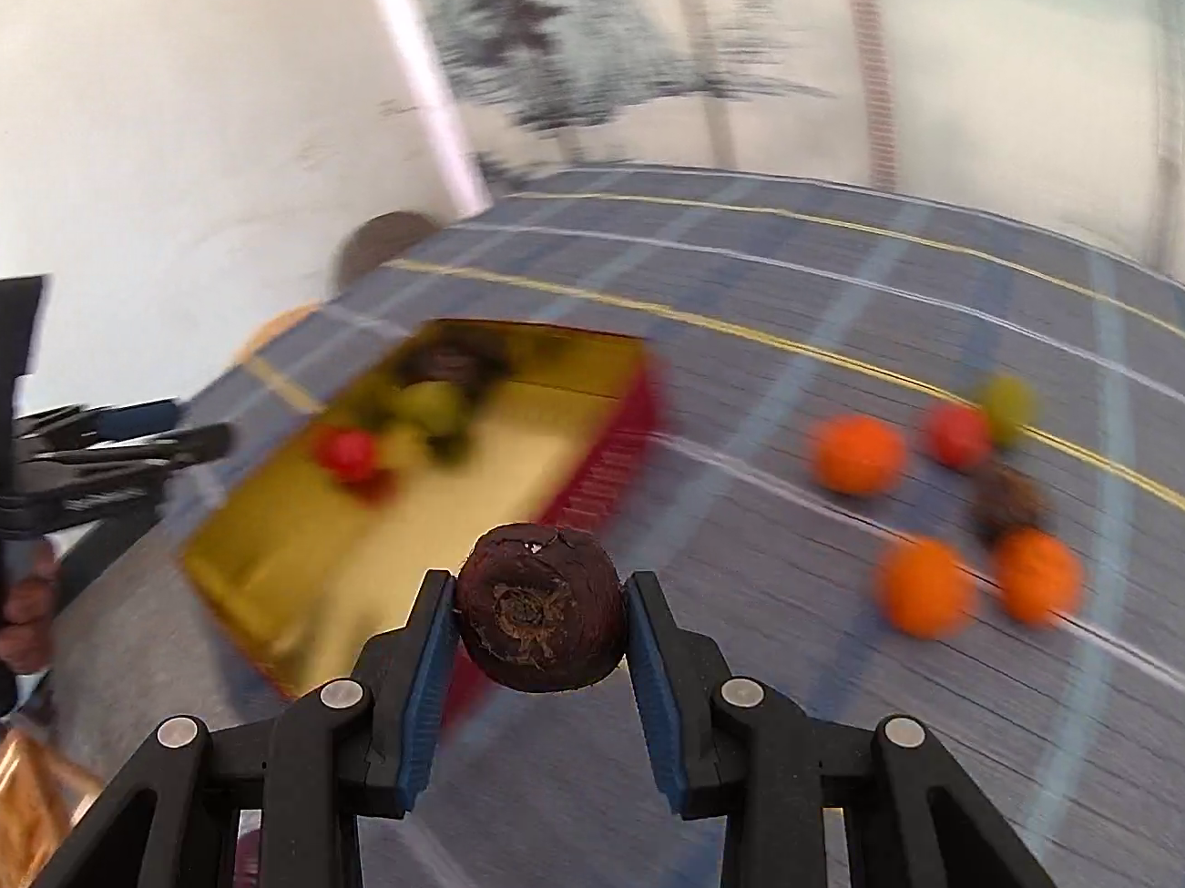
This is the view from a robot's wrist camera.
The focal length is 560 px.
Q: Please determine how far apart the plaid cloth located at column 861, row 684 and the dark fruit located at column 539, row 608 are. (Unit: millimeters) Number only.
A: 147
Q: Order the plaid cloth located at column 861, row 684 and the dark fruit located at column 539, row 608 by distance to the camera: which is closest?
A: dark fruit
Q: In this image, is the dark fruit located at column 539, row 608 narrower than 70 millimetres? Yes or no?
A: Yes.
